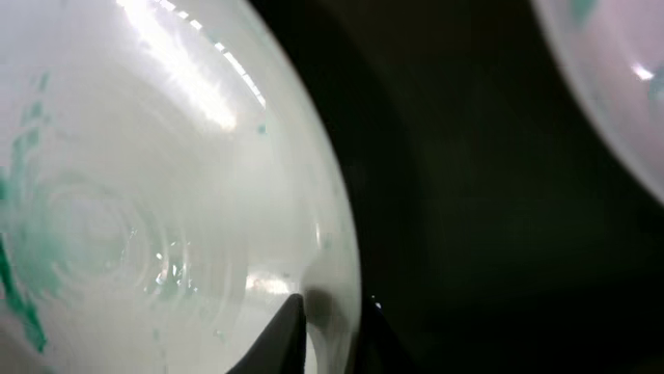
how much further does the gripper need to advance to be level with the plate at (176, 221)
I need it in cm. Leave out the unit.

1.5

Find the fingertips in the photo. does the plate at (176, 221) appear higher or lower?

higher

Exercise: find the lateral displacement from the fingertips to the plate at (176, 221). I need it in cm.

4.6 left

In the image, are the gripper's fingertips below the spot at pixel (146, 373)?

no

